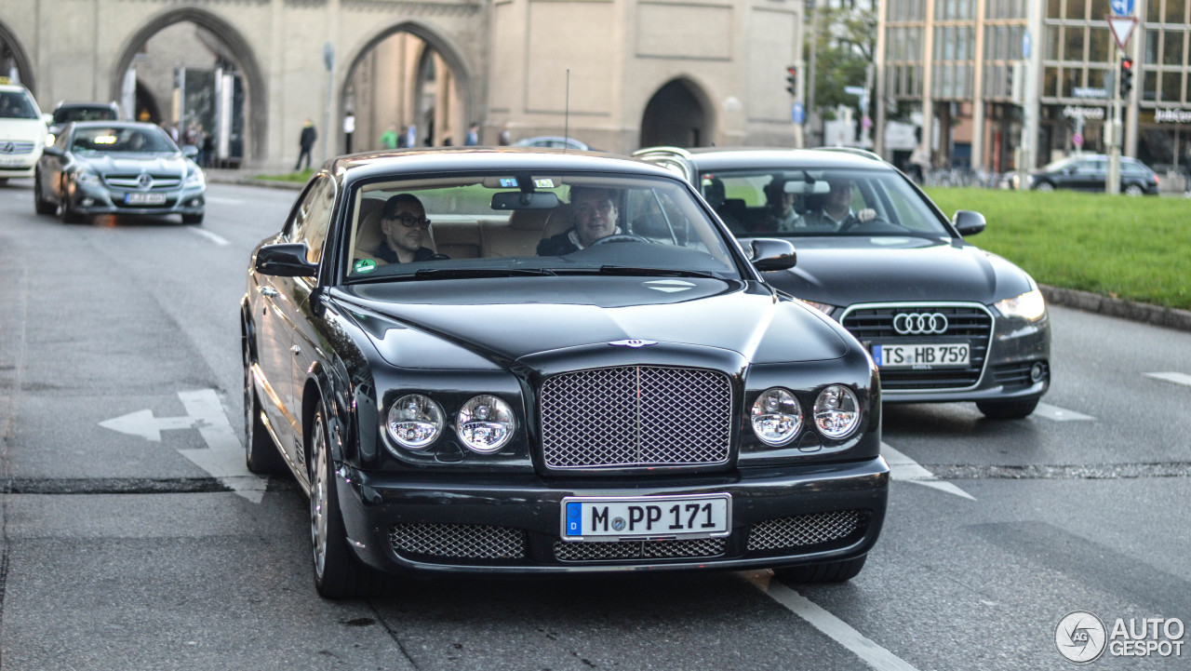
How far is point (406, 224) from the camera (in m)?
5.996
